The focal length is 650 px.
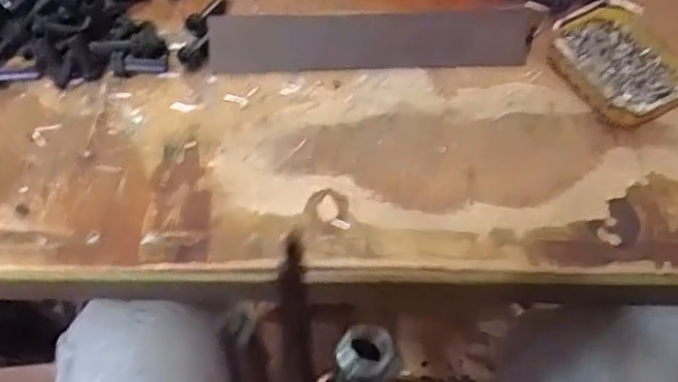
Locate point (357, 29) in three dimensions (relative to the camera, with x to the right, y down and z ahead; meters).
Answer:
(0.013, -0.112, 0.453)

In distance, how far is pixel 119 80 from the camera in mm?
460

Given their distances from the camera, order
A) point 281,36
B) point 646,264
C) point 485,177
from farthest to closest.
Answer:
1. point 281,36
2. point 485,177
3. point 646,264

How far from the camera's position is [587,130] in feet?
1.386

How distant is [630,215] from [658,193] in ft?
0.082

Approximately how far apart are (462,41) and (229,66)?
16.3cm

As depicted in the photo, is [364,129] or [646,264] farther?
[364,129]

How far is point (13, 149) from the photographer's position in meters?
0.431

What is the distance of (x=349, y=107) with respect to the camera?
44.4 centimetres

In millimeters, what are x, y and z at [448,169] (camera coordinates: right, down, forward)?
(69, -13, 419)

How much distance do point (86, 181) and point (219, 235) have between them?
10.0 cm

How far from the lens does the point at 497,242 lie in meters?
0.387

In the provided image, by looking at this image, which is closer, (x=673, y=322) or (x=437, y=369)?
(x=673, y=322)

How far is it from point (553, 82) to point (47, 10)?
0.363 m

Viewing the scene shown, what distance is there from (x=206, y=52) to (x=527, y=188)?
0.778 ft

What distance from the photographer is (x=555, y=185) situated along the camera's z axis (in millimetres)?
404

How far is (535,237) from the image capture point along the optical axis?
1.267ft

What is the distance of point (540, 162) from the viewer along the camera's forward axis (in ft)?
1.357

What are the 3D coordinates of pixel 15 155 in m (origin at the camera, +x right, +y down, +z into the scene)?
(-0.217, -0.024, 0.428)

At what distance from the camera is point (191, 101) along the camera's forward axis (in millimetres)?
450

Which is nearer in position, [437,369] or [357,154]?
[357,154]

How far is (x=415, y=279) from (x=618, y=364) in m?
0.143

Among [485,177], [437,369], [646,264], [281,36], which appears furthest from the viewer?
[437,369]
